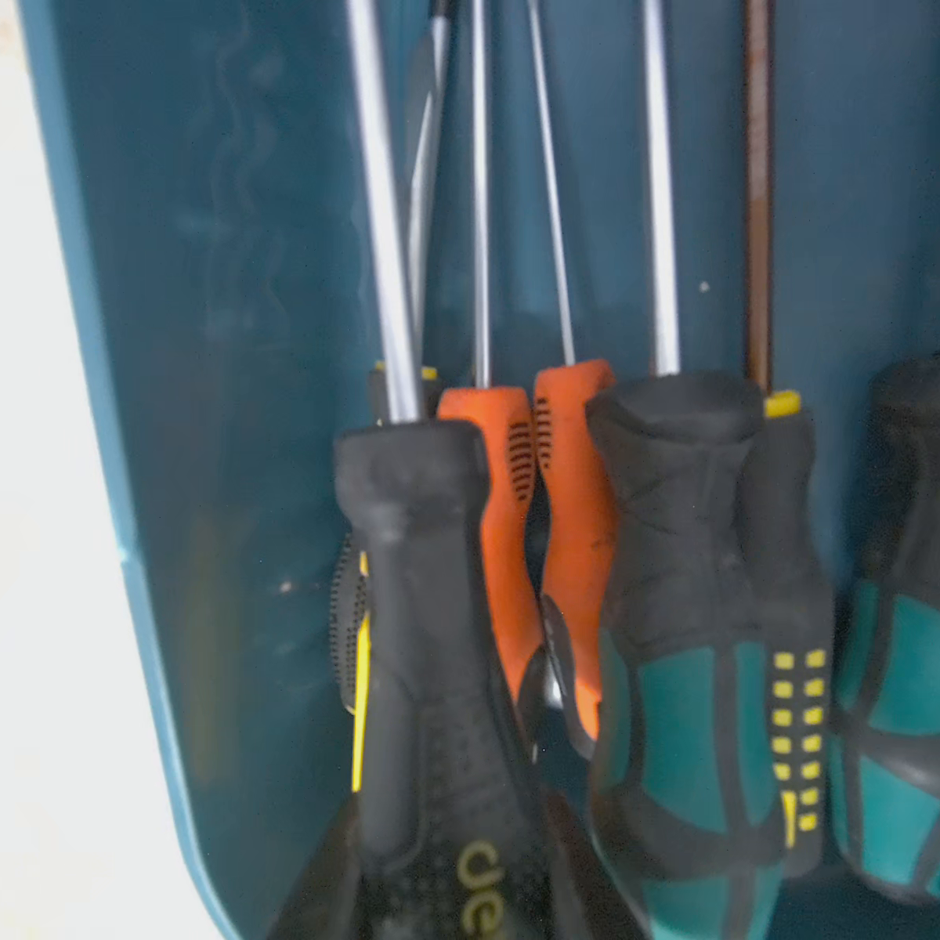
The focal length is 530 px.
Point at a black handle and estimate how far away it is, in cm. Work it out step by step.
Position in the image: (792, 592)
Endpoints: (768, 417), (818, 862)
Size in the image = sqrt((818 - 768)**2 + (862 - 417)**2) = 448 px
Actual size ~ 8.7 cm
Depth = focal length * actual size / size in the image = 530 * 8.7 / 448 = 10.3 cm
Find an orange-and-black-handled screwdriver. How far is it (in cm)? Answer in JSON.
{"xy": [583, 511], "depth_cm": 10.2}
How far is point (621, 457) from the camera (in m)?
0.089
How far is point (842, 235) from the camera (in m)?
0.097
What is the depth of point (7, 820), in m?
0.263
